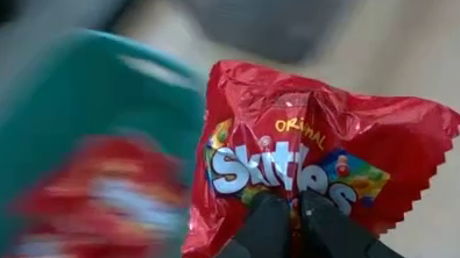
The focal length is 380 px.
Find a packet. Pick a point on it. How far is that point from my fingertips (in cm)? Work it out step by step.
Where the fingertips would meet: pixel (293, 207), depth: about 11.0 cm
Packet: pixel (299, 136), depth: about 10.3 cm
Forward = object depth - fingertip depth = 10.3 - 11.0 = -0.7 cm
Right of the fingertips: about 0.1 cm
Down from the fingertips: about -2.0 cm
Total distance = sqrt(forward^2 + right^2 + down^2) = sqrt((-0.7)^2 + 0.1^2 + (-2.0)^2) = 2.1 cm
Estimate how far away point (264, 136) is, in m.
0.107
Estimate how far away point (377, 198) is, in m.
0.109
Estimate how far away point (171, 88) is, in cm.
23.8
